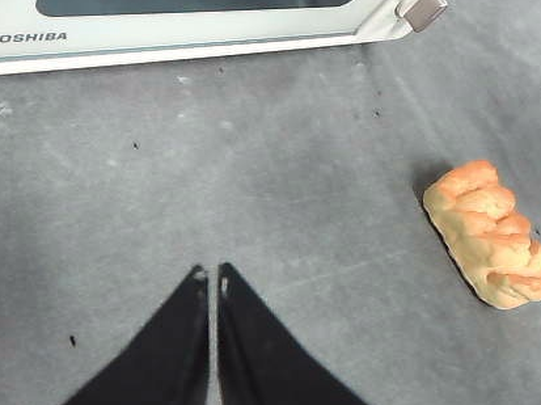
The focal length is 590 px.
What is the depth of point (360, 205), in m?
0.429
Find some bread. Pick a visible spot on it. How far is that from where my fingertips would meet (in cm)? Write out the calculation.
Where the fingertips would meet: at (214, 259), depth ≈ 13.3 cm
Bread: at (489, 233), depth ≈ 41.2 cm
Forward = object depth - fingertip depth = 41.2 - 13.3 = 27.9 cm
Right of the fingertips ≈ 18.9 cm
Down from the fingertips ≈ 3.8 cm
Straight-line distance = √(forward² + right² + down²) = √(27.9² + 18.9² + 3.8²) = 33.9 cm
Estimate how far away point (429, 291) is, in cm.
41.4
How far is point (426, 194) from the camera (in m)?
0.453
